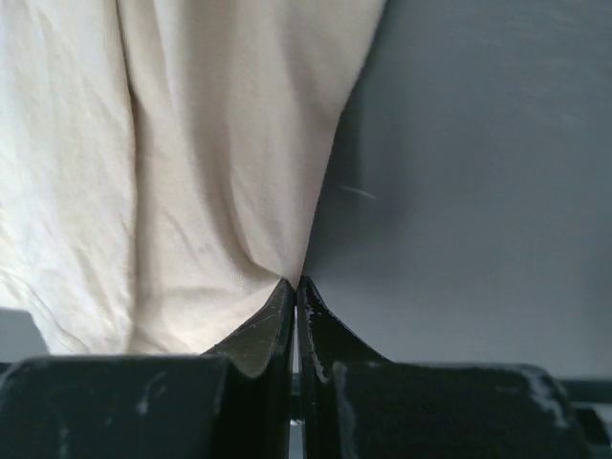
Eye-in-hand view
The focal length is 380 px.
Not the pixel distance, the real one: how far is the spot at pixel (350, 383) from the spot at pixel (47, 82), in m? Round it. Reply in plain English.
Roughly 0.16 metres in a straight line.
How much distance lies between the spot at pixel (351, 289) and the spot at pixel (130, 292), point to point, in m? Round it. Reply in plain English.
0.11 metres
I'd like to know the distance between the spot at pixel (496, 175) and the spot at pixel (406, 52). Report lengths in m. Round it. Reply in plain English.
About 0.05 metres.
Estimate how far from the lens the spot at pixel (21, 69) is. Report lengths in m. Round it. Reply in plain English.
About 0.14 metres from the camera.
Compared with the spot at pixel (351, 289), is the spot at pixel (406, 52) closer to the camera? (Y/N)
Y
